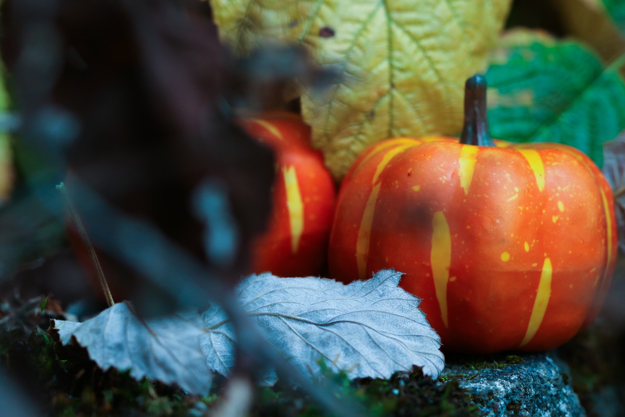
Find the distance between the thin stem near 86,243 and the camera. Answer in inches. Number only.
8

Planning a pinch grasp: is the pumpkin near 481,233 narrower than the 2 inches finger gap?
no

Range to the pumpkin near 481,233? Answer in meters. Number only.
0.22

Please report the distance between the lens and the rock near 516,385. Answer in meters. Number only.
0.22

